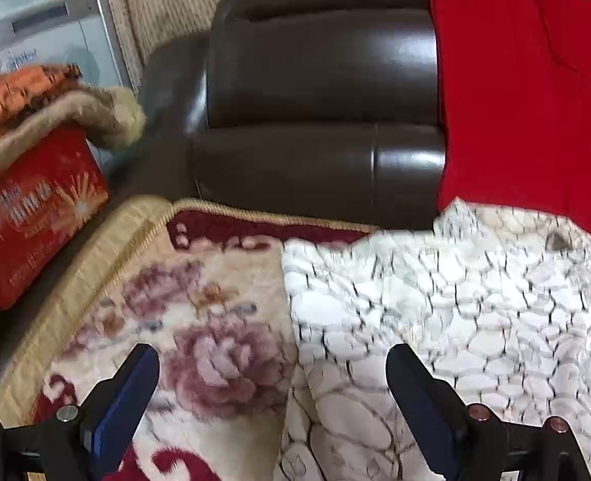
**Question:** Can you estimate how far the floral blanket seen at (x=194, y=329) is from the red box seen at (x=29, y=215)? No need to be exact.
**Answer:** 11 inches

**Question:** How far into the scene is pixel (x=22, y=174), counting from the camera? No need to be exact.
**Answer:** 11 inches

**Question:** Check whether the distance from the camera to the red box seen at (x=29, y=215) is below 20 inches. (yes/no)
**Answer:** yes

